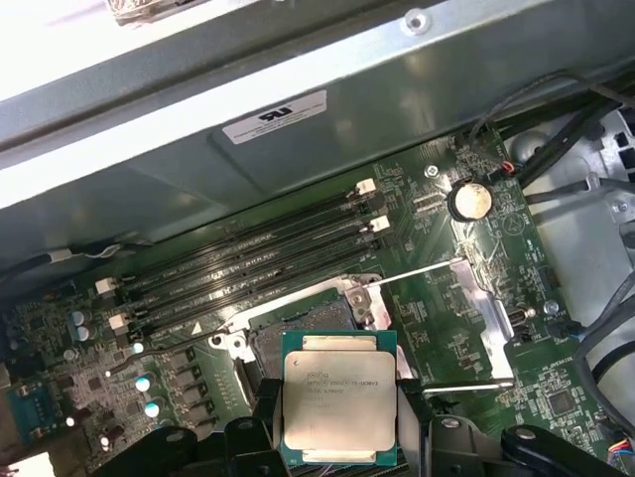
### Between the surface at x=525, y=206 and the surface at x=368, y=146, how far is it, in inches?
Around 3.9 inches.

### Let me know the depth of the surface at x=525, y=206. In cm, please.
Around 21.9 centimetres.

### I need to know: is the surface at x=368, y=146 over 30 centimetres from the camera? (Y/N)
N.

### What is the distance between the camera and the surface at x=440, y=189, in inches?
Around 8.7 inches.

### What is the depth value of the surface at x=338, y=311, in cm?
Around 21.6 centimetres.

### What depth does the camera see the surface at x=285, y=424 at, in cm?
Around 15.2 centimetres.

